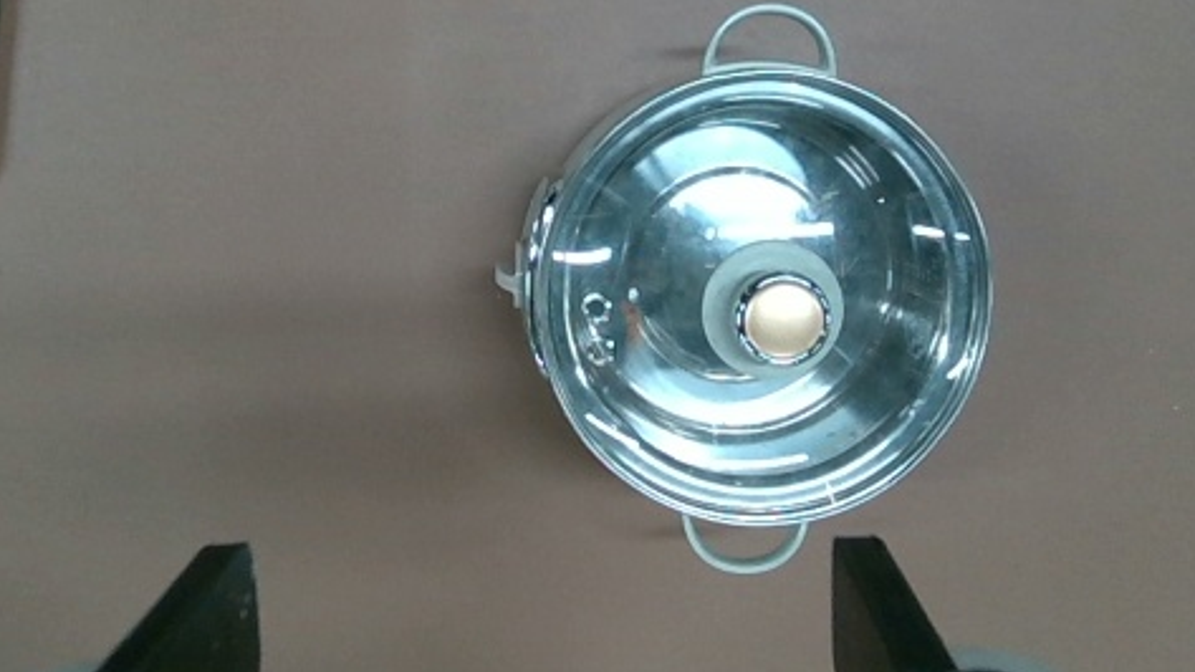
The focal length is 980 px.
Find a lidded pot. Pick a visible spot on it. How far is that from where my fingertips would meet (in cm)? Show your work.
Where the fingertips would meet: pixel (545, 557), depth ≈ 16.4 cm
Lidded pot: pixel (761, 319), depth ≈ 46.6 cm
Ahead = object depth − fingertip depth = 46.6 − 16.4 = 30.2 cm
Right of the fingertips ≈ 8.3 cm
Down from the fingertips ≈ -0.3 cm
Distance = √(ahead² + right² + down²) = √(30.2² + 8.3² + (-0.3)²) = 31.3 cm
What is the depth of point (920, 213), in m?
0.549
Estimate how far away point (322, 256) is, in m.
0.633
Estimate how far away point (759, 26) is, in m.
0.631
